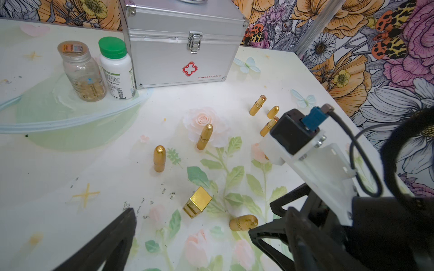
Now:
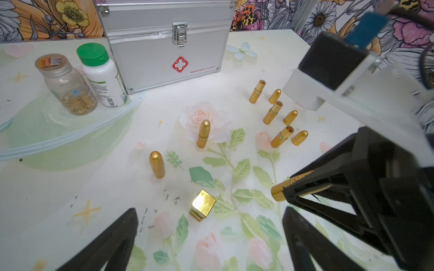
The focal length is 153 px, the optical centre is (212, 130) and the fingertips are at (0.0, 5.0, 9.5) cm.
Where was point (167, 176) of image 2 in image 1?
[165, 172]
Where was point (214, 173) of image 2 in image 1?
[209, 174]
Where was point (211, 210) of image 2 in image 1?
[205, 208]
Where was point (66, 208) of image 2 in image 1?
[65, 188]
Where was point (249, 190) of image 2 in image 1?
[240, 195]
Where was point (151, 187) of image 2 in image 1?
[150, 179]
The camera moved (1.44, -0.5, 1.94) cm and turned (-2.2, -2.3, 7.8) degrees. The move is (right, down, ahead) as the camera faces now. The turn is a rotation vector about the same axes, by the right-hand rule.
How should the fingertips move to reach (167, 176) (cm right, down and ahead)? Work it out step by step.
In image 1: (165, 172)
Lens distortion: small
Without the rotation = (165, 172) rotated by (2.2, 2.3, -7.8) degrees = (178, 171)
Disparity in x = 178 - 167 = 11 px
Pixels from centre = 178 - 212 = -34 px
Depth = (focal length * move right - pixels from centre * move ahead) / disparity = (153 * 1.44 - (-34) * 1.94) / 11 = (220.32 - (-65.96)) / 11 = 286.28 / 11 = 26.0 cm
Right of the camera ~ -7.7 cm
Down from the camera ~ 7.4 cm
From the fingertips = (right, down, depth) - fingertips = (-7.7, 7.4, 26.0) - (0.0, 5.0, 9.5) = (-7.7, 2.4, 16.5) cm
Between the fingers? no
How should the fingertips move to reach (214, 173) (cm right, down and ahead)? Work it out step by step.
In image 1: (209, 174)
Lens distortion: small
Without the rotation = (209, 174) rotated by (2.2, 2.3, -7.8) degrees = (221, 167)
Disparity in x = 221 - 214 = 7 px, too small to triangulate
Depth by eye ~ 28.6 cm
Right of the camera ~ 0.3 cm
Down from the camera ~ 7.5 cm
From the fingertips = (right, down, depth) - fingertips = (0.3, 7.5, 28.6) - (0.0, 5.0, 9.5) = (0.3, 2.5, 19.1) cm
Between the fingers? no
